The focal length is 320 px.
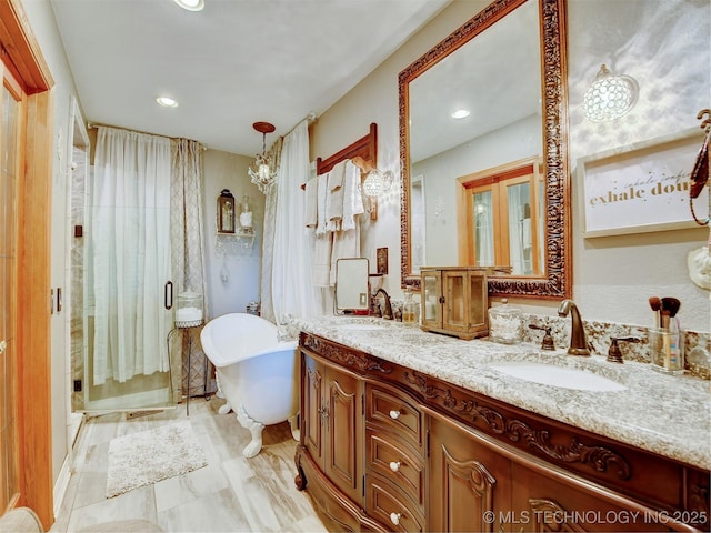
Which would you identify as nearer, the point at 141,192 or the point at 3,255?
the point at 3,255

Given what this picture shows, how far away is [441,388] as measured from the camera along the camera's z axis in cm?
96

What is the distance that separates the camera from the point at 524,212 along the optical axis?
1334 mm

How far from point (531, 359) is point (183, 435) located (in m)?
2.56

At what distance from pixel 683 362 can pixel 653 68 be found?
894 mm

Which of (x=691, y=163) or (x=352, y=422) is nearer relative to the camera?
(x=691, y=163)

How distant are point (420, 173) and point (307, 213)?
115cm

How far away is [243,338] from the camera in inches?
121

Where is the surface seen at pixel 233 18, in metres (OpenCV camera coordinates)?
(-0.66, -1.34, 1.71)

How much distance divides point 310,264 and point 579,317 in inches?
79.3

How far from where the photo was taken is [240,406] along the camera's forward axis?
7.34 feet

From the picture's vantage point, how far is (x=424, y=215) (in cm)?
182

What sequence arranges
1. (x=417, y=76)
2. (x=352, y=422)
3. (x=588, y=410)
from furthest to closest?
(x=417, y=76)
(x=352, y=422)
(x=588, y=410)

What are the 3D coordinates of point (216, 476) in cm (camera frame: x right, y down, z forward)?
(-87, 131, 197)

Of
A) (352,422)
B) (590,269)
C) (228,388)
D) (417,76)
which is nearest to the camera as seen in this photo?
(590,269)

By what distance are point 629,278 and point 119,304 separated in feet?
11.6

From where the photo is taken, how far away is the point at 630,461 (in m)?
0.58

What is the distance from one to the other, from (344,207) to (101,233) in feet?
7.41

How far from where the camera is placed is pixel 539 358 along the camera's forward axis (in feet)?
3.54

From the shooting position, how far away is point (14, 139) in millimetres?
1379

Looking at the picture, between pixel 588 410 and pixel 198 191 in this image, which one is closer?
pixel 588 410

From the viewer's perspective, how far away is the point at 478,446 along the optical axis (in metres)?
0.85

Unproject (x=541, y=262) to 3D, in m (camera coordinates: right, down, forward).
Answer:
(0.75, -0.02, 1.27)
